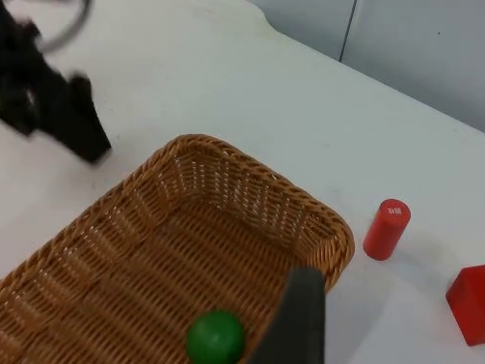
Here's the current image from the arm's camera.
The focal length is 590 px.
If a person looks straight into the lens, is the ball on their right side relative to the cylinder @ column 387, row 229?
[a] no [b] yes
[b] yes
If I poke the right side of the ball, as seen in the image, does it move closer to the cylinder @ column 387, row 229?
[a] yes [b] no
[b] no
